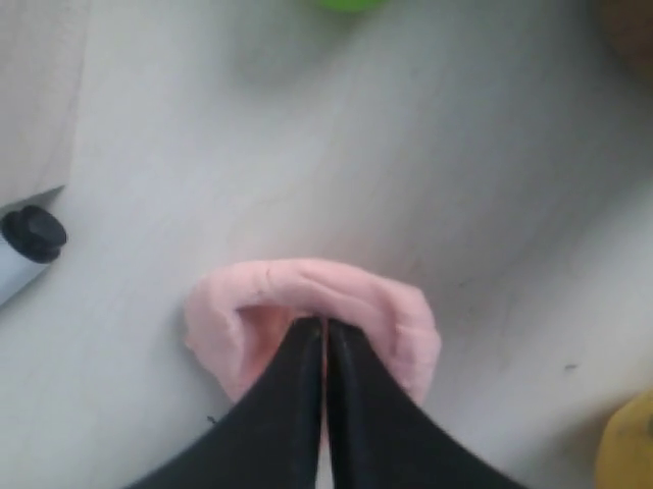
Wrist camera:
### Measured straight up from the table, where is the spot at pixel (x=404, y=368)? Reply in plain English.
Its height is 2.8 centimeters.

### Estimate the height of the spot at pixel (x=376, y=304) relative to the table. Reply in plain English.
It's 2.2 centimeters up.

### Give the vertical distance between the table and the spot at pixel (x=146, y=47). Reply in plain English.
Its height is 0.0 centimeters.

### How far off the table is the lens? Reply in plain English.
The camera is at 13.2 centimeters.

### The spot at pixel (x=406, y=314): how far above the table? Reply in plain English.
Its height is 2.5 centimeters.

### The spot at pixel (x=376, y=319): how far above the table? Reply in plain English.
It's 2.4 centimeters up.

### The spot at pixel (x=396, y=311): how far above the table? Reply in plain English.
It's 2.5 centimeters up.

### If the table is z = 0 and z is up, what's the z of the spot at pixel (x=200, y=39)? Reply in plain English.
Its height is 0.0 centimeters.

